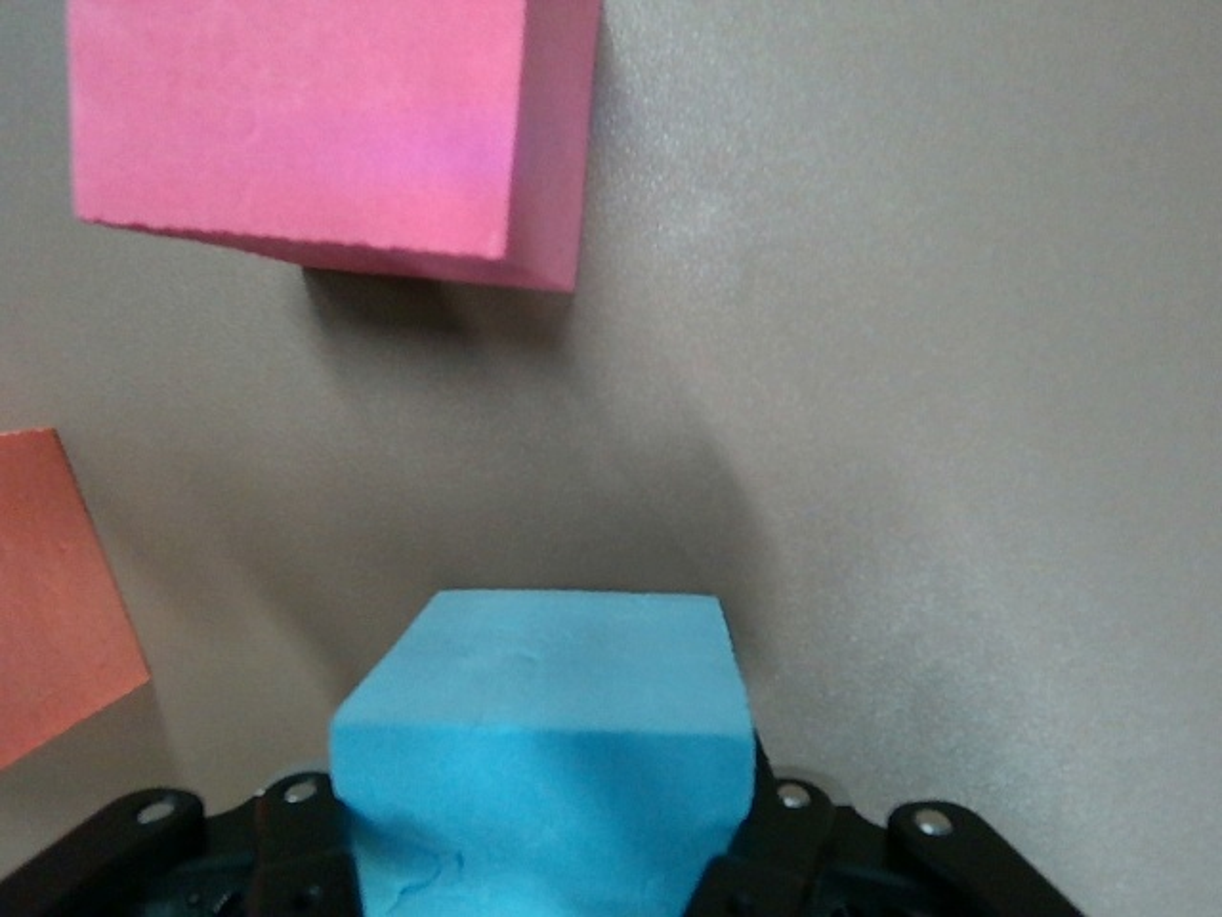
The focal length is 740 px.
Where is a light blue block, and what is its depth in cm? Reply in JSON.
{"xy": [545, 753], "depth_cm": 10.6}
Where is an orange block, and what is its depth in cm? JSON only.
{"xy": [69, 648], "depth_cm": 15.6}
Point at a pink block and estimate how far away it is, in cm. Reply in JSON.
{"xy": [340, 134], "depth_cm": 9.3}
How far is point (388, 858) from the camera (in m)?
0.109
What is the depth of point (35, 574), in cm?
15.2
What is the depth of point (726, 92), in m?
0.144
